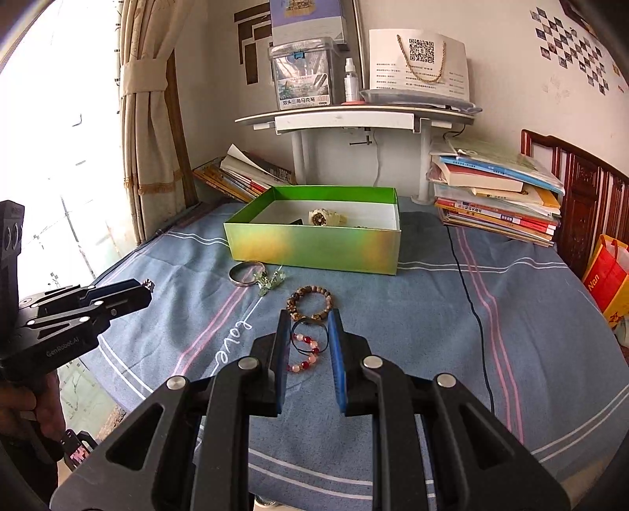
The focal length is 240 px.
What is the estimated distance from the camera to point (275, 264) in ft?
1.28

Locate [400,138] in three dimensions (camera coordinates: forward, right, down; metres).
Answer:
(0.578, 0.245, -0.321)

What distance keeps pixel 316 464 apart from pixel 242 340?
0.16 m

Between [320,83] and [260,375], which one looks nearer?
[260,375]

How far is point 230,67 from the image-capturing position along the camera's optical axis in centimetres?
57.7

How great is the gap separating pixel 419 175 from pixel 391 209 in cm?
24.3

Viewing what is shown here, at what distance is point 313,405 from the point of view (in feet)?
0.62

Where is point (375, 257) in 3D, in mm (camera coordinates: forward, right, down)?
(332, 90, 2)

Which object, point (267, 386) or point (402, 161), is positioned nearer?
point (267, 386)

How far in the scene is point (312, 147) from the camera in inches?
26.36

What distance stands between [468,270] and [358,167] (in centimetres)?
45.6

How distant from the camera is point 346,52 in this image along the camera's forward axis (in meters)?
0.47

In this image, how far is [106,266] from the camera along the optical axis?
1.533 ft

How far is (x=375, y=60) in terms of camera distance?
0.40 metres

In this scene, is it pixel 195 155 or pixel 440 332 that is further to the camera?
pixel 195 155

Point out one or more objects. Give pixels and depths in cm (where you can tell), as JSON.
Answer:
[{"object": "brown bead bracelet", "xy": [309, 303]}, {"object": "black cable", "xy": [472, 307]}, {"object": "white stand", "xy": [354, 118], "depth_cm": 34.8}, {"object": "cream watch", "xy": [324, 216], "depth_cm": 46.0}, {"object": "red-pink bead bracelet", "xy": [305, 356]}, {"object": "silver bangle", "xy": [244, 273]}]

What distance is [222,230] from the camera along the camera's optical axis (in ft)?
1.70

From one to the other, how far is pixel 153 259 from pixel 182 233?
0.378 ft
